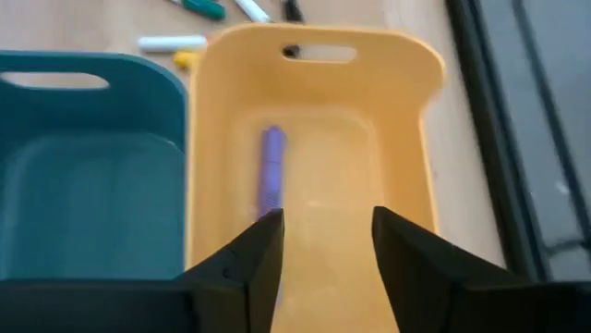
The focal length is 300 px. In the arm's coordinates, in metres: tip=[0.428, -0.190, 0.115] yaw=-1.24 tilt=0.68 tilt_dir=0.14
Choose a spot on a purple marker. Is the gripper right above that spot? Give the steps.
Purple marker: pixel (272, 171)
Going straight down, the gripper lands at: (289, 240)
Error right in the image ≈ -0.013 m
Error up in the image ≈ 0.048 m
Image right, in the arm's axes = (cos(yaw), sin(yaw)) = (cos(-1.24), sin(-1.24)) = (0.325, -0.946)
Image up, in the arm's axes = (-sin(yaw), cos(yaw)) = (0.946, 0.325)
Move = error right × image right + error up × image up = -0.013 × (0.325, -0.946) + 0.048 × (0.946, 0.325) = (0.041, 0.028) m
New position = tip + move = (0.428, -0.190) + (0.041, 0.028) = (0.469, -0.162) m
Length of the move = √(0.041² + 0.028²) = 0.050 m
Lined up (within 0.02 m)? 0.050 ≥ 0.02, so no
